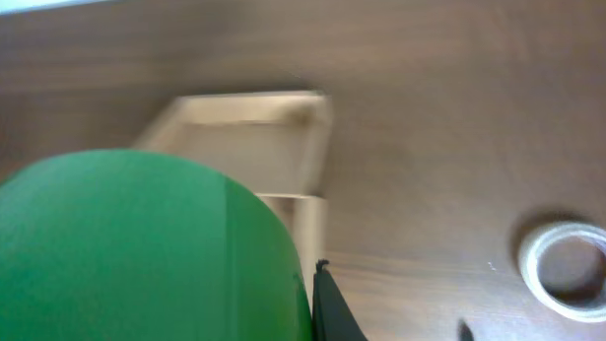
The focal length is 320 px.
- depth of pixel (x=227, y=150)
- approx. 389 mm
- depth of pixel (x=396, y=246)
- approx. 387 mm
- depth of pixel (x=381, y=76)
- approx. 408 mm
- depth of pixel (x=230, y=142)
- approx. 404 mm
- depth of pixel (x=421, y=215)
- approx. 384 mm
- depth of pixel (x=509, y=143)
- approx. 369 mm
